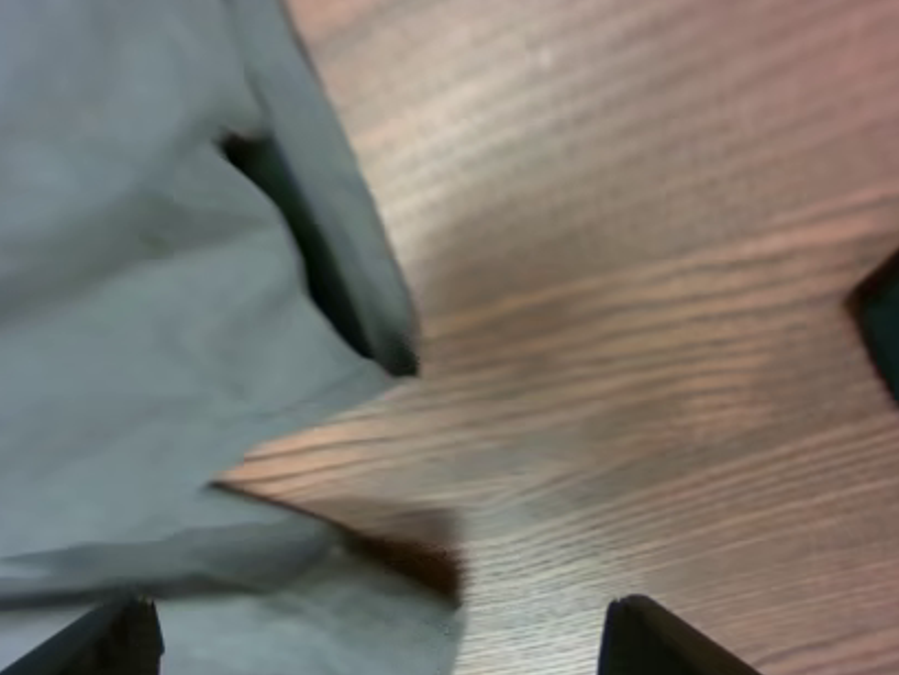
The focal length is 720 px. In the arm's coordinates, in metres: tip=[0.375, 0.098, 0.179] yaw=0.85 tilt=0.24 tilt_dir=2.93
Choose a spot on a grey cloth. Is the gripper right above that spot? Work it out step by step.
Grey cloth: at (5, 330)
Where the gripper would land: (437, 357)
Offset right in the picture ≈ -0.183 m
Offset up in the picture ≈ 0.005 m
Picture right, in the arm's axes = (cos(yaw), sin(yaw)) = (cos(0.85), sin(0.85)) = (0.660, 0.751)
Picture up, in the arm's axes = (-sin(yaw), cos(yaw)) = (-0.751, 0.660)
Move = offset right · picture right + offset up · picture up = -0.183 · (0.660, 0.751) + 0.005 · (-0.751, 0.660) = (-0.125, -0.134) m
New position = tip + move = (0.375, 0.098) + (-0.125, -0.134) = (0.250, -0.036) m
Length of the move = √((-0.125)² + (-0.134)²) = 0.183 m
Lined up (within 0.02 m)? 0.183 ≥ 0.02, so no
